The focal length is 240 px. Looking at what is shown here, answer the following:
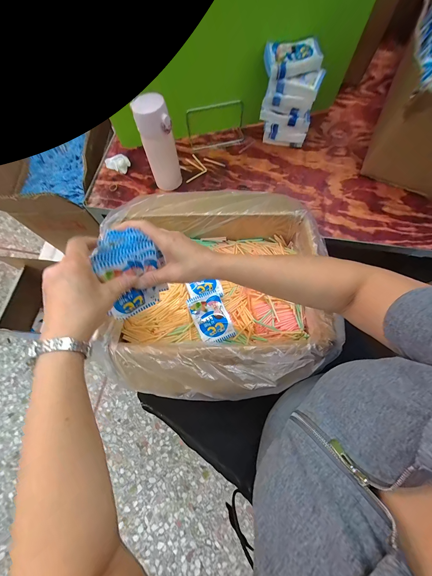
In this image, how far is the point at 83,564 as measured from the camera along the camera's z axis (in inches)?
6.99

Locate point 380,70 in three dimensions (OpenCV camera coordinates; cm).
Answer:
(63.2, -83.9, 90.7)

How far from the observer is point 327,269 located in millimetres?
308

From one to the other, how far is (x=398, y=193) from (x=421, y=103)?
0.191 meters

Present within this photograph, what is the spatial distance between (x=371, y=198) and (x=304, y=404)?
57.4 centimetres

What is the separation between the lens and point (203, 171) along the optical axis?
63.2cm

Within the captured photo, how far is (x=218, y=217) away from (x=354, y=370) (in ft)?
1.224

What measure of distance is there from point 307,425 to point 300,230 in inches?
15.04

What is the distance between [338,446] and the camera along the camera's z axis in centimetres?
21.1

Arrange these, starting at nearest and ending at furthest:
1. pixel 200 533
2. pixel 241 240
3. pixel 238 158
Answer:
pixel 241 240, pixel 238 158, pixel 200 533

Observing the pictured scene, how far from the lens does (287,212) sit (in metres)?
0.487

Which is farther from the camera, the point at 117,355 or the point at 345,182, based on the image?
the point at 345,182

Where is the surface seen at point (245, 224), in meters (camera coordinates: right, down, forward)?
(0.066, -0.141, 0.523)

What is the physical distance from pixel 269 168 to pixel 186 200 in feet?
0.865

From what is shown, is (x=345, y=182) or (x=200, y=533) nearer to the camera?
(x=345, y=182)

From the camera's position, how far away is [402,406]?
19.1 cm

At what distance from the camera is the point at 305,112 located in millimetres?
569

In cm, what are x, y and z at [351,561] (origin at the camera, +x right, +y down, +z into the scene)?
(8.2, 16.6, 14.3)

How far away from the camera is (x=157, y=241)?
0.321 metres

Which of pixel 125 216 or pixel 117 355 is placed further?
pixel 125 216

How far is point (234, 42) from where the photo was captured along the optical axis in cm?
57.7

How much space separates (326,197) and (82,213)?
2.285ft

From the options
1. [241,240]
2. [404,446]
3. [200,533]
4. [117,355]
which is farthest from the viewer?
[200,533]
